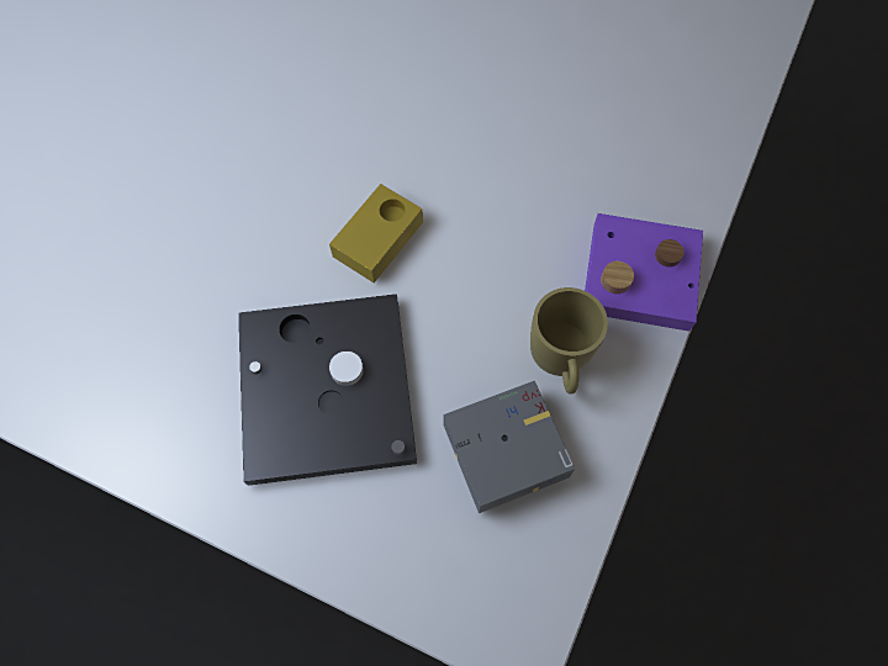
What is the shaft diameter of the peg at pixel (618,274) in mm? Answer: 35 millimetres.
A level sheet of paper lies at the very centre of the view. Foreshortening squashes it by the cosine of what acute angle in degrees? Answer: 23 deg.
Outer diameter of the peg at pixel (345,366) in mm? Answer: 36 millimetres.
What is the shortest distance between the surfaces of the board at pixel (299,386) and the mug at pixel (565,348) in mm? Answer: 142 millimetres.
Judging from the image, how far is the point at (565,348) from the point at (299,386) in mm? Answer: 305 millimetres.
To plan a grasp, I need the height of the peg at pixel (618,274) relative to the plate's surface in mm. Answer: 15 millimetres.
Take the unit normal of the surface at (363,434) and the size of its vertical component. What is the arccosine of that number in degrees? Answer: 0 deg.
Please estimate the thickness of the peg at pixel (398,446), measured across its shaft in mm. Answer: 14 millimetres.
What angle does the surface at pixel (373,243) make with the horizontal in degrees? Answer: 0 deg.
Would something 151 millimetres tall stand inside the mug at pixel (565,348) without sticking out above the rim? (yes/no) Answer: No.
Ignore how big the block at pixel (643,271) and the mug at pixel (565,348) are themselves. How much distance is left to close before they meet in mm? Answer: 14 millimetres.
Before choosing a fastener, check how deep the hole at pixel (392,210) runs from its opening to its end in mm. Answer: 17 millimetres.
